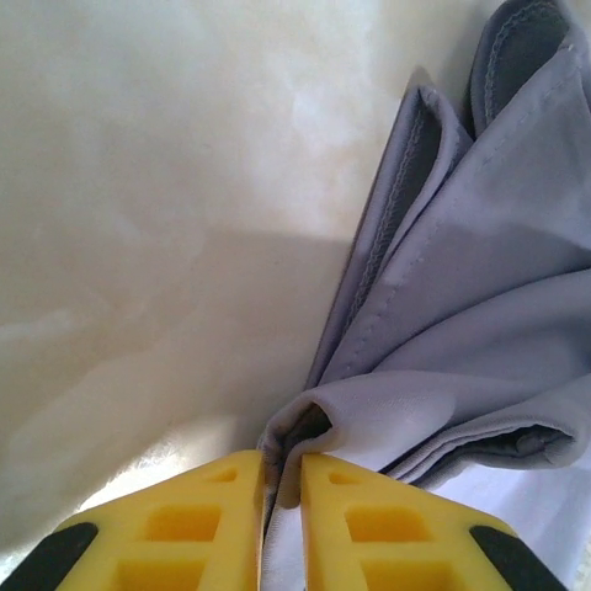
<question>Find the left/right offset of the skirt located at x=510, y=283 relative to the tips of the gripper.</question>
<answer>Right: 72mm</answer>
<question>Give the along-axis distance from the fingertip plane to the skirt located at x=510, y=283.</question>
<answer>71mm</answer>
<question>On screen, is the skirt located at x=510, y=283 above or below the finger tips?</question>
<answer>Above</answer>
